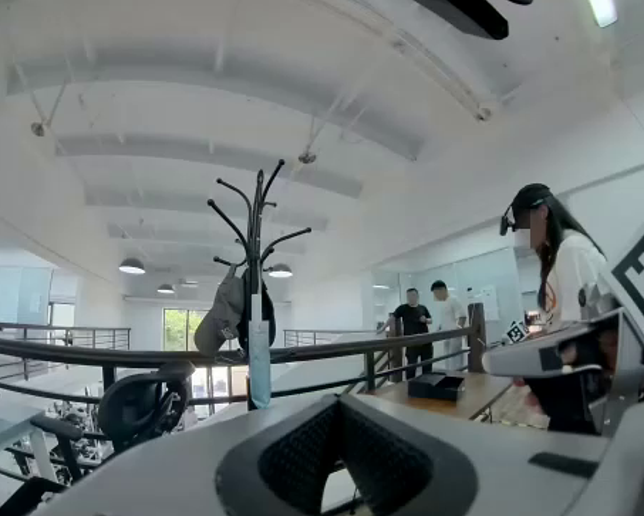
Question: Give the depth of pixel (x=535, y=275) relative to the camera.
a: 15.6 ft
b: 6.5 ft
c: 24.1 ft
d: 10.0 ft
Answer: d

Question: How far is pixel (x=418, y=208) away from pixel (x=535, y=275)?
a: 9.4 ft
b: 5.4 ft
Answer: a

Question: Say whether pixel (x=503, y=167) is located less than 20 ft from the camera that shot this.
a: Yes
b: No
Answer: a

